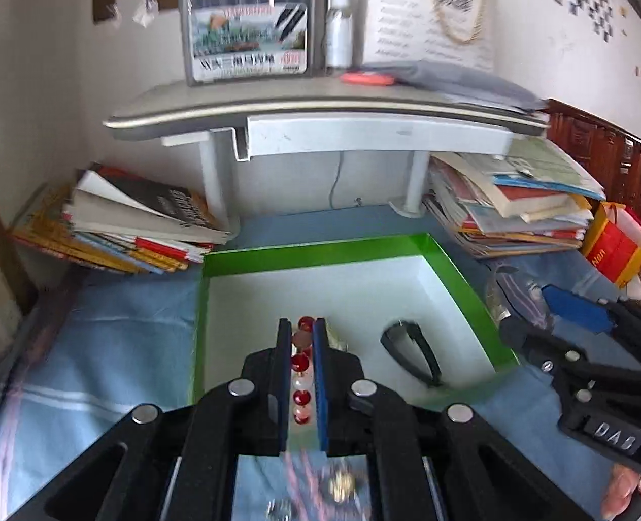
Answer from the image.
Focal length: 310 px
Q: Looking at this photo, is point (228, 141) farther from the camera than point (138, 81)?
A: yes
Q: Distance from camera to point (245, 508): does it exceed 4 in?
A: yes
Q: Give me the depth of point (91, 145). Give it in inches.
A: approx. 15.0 in
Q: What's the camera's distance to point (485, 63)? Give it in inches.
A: approx. 14.5 in
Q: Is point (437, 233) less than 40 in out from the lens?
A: yes
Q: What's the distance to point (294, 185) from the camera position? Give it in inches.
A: approx. 21.5 in
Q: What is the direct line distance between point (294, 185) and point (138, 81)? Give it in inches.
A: approx. 12.8 in
